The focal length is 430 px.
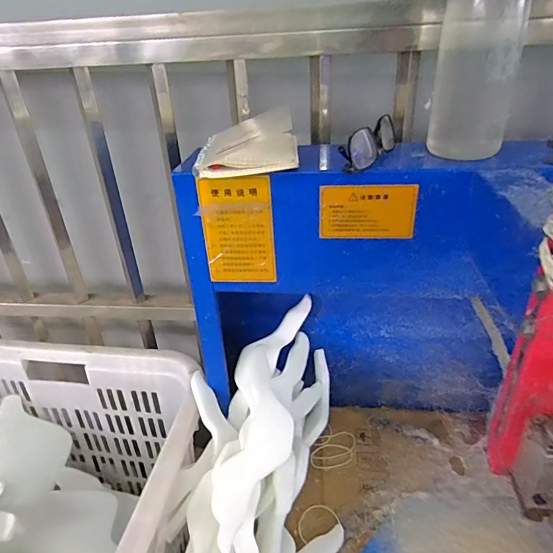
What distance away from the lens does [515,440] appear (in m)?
0.340

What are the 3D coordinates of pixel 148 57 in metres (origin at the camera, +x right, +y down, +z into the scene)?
(-0.152, -0.262, 0.511)

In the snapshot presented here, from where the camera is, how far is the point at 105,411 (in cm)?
76.9

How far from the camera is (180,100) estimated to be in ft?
2.083

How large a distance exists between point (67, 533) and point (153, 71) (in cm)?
69.4

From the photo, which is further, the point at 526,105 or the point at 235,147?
the point at 526,105

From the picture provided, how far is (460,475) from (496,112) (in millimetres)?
493

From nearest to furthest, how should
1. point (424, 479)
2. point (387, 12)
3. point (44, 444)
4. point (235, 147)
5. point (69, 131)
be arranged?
1. point (235, 147)
2. point (387, 12)
3. point (424, 479)
4. point (69, 131)
5. point (44, 444)

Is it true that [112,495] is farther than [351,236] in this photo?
Yes

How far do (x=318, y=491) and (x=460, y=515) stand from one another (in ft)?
0.619

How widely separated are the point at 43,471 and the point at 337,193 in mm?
718

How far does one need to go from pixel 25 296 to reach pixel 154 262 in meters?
0.223

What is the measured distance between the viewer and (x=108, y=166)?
0.596 m

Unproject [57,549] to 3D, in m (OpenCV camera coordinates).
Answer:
(-0.333, 0.415, 0.645)

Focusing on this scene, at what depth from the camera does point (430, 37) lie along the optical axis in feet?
1.610

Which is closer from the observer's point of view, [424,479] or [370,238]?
[370,238]

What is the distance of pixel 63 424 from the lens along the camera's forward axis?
2.635 feet

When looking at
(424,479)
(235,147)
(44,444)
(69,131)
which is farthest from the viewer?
(44,444)

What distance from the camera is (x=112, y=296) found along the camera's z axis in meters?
0.796

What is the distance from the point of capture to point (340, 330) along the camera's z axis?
0.670m

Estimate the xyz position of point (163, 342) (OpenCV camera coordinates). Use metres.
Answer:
(-0.238, 0.139, 0.899)

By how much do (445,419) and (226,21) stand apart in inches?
26.13

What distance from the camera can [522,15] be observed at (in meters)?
0.386
